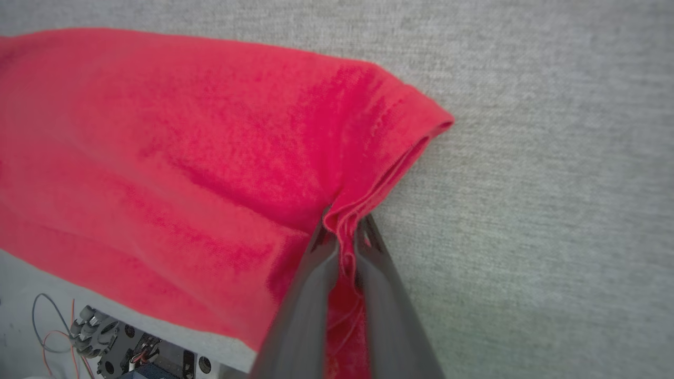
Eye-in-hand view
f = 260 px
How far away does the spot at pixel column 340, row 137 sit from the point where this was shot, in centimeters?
9.2 centimeters
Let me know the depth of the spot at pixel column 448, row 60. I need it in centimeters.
8.2 centimeters
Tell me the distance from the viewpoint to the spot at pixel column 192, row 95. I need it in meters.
0.105 meters
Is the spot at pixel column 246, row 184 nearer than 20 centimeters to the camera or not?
yes
